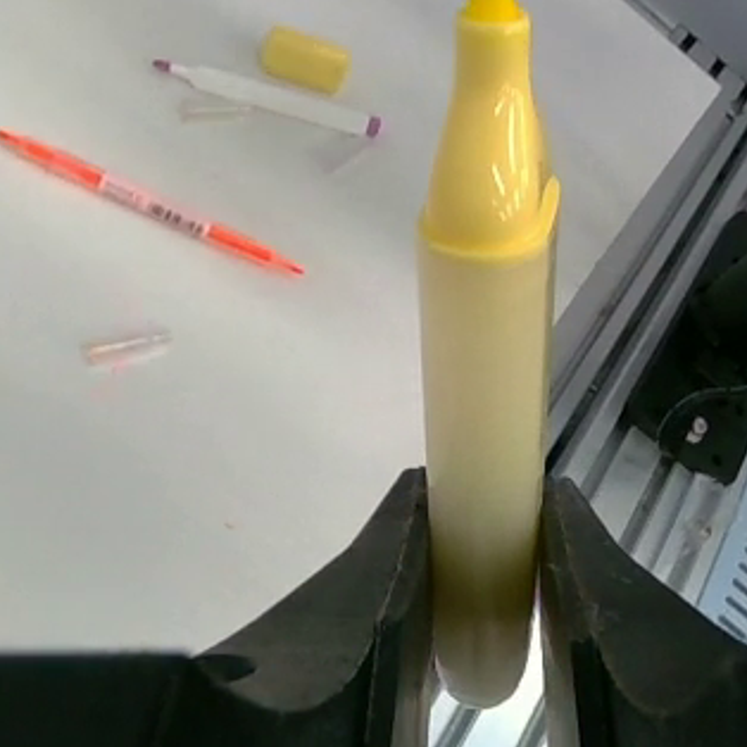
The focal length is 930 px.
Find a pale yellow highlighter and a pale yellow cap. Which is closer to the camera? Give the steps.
Pale yellow highlighter: pixel (488, 255), depth ≈ 9.3 cm
Pale yellow cap: pixel (305, 58), depth ≈ 46.9 cm
Depths: 9.3 < 46.9
Closer to the camera: pale yellow highlighter
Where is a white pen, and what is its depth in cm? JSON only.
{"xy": [270, 98], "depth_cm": 45.9}
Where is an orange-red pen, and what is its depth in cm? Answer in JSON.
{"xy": [148, 203], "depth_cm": 40.0}
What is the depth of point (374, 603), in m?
0.093
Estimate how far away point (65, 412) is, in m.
0.347
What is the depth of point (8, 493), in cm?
32.6
